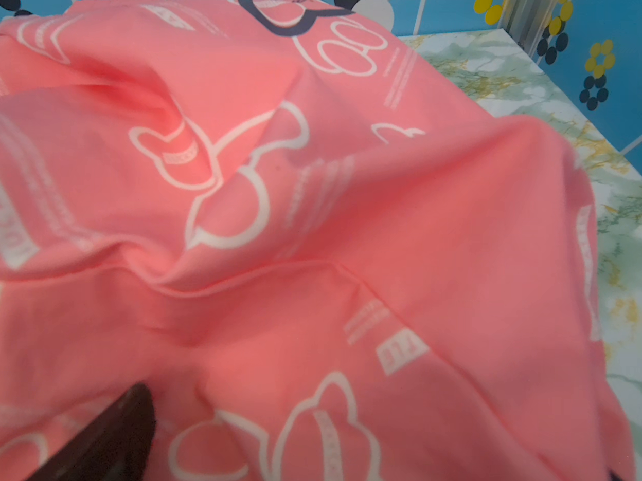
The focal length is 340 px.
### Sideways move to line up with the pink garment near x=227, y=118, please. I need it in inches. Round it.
Left 1 inch

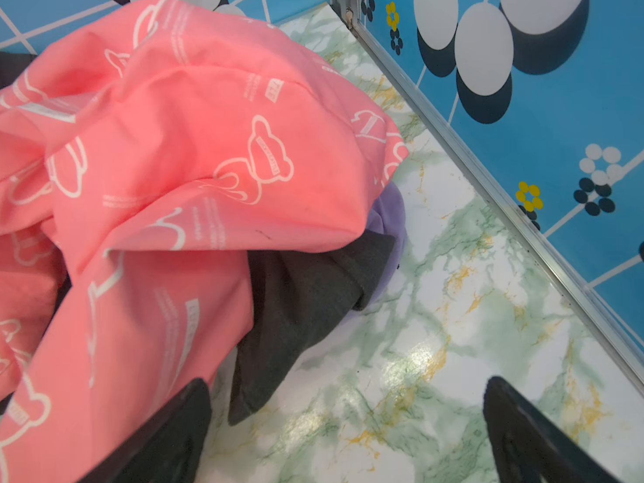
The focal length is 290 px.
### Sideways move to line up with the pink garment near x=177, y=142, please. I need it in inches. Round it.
Left 3 inches

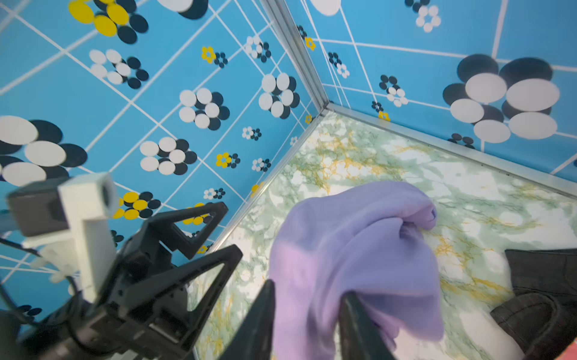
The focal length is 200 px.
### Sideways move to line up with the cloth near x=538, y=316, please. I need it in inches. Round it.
Right 12 inches

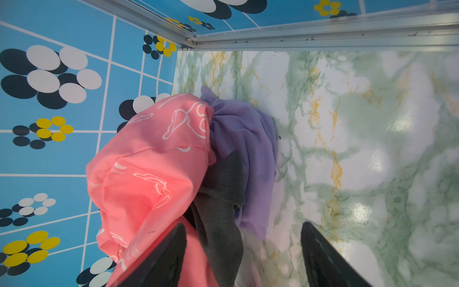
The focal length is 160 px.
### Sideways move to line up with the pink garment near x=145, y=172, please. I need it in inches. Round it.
Left 3 inches

